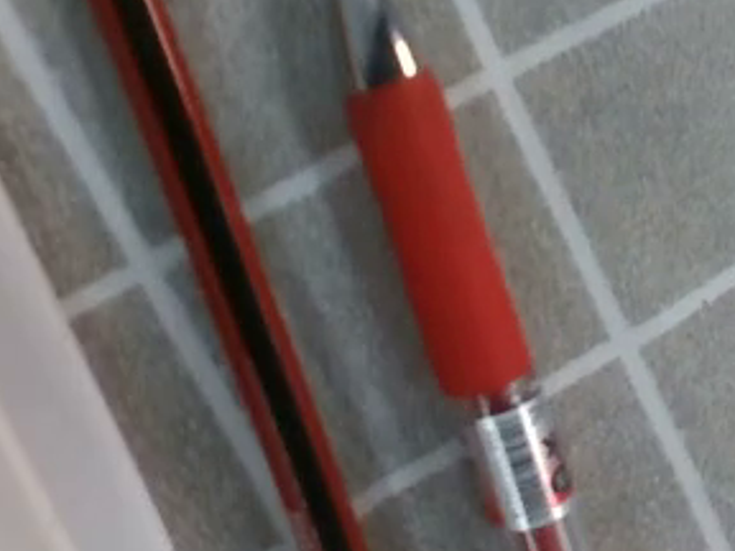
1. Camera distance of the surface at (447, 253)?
Maybe 176 millimeters.
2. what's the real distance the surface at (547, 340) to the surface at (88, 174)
That's roughly 59 millimeters.
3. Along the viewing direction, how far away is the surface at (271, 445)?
Close to 177 millimeters.
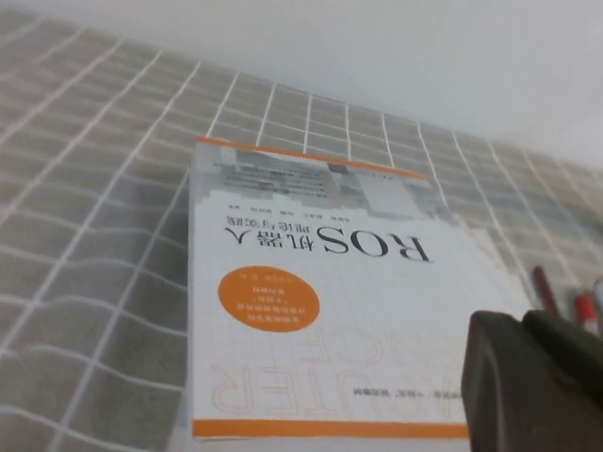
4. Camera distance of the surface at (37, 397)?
Maybe 268 millimeters.
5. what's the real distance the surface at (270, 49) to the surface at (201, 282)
That's roughly 522 millimeters.
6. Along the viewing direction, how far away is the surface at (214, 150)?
Close to 412 millimeters.
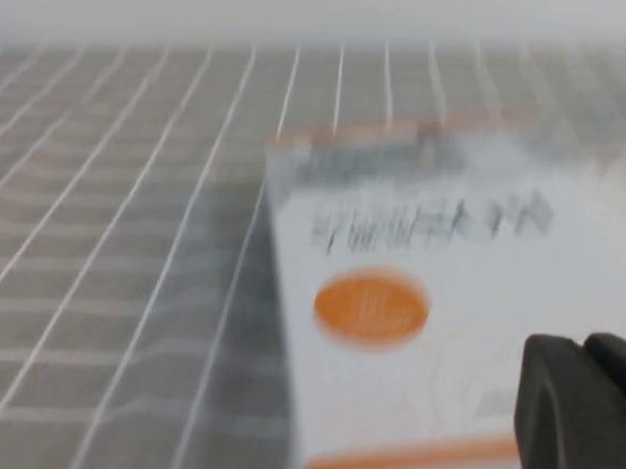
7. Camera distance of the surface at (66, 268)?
Maybe 415 millimeters.
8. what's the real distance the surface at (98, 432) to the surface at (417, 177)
That's roughly 221 millimeters.
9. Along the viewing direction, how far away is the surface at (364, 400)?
Close to 249 millimeters.
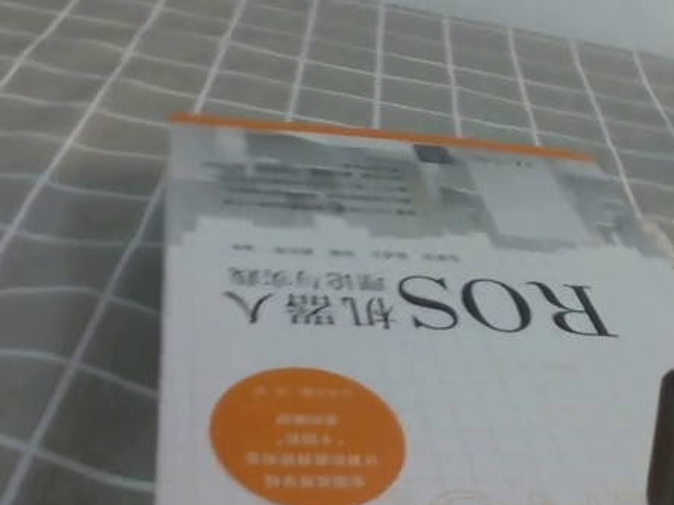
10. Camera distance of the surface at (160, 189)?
Maybe 429 millimeters.
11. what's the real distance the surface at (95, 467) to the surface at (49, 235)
That's roughly 130 millimeters.
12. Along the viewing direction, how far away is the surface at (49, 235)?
Close to 387 millimeters.
